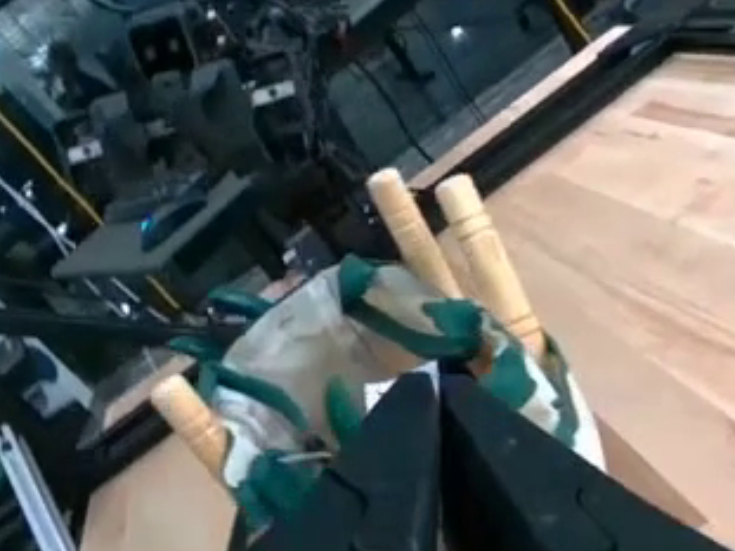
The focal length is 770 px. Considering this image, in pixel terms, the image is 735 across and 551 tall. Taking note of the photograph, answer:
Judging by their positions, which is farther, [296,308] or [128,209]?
[128,209]

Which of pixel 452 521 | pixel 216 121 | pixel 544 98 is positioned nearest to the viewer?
pixel 452 521

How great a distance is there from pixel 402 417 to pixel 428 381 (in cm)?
1.4

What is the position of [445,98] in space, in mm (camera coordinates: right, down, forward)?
(390, -884, 3810)

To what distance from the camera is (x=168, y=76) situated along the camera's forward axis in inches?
21.51

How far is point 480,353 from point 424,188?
0.54m

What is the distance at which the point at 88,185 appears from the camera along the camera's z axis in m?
0.56

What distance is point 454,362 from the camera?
0.32 meters

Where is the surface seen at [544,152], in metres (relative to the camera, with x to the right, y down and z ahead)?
(0.174, -0.121, 0.749)

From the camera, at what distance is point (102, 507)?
28.17 inches

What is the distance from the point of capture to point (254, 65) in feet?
1.78

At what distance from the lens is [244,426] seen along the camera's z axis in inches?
13.85

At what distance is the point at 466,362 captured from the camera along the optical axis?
30.0 cm

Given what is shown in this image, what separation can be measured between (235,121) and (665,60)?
1.494 feet

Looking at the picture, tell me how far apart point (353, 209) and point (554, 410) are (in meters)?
0.47

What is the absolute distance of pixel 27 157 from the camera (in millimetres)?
3693

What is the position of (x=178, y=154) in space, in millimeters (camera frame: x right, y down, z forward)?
(-134, -86, 546)

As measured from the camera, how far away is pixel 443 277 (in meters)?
0.36

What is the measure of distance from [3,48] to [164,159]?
11.626 feet

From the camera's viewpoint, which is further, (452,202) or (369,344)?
(369,344)

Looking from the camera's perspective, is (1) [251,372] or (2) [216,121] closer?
(1) [251,372]

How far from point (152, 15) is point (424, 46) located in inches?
130.80

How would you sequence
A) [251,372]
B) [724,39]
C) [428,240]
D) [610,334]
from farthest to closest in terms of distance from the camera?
1. [724,39]
2. [610,334]
3. [251,372]
4. [428,240]
